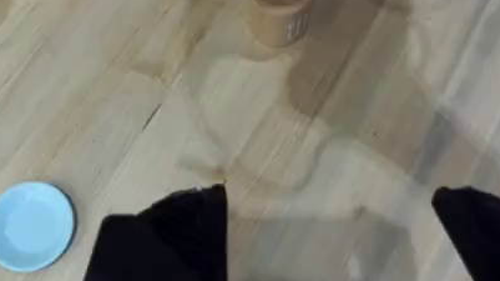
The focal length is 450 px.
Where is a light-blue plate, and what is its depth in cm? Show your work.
Position in the image: (30, 215)
Opposite edges: (29, 182), (29, 271)
Size in the image = 271 − 182 = 89 px
Actual size ≈ 7.7 cm
Depth = focal length × actual size / size in the image = 450 × 7.7 / 89 = 38.9 cm
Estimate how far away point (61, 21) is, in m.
0.46
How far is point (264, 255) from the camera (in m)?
0.40
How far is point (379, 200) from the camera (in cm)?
40.4
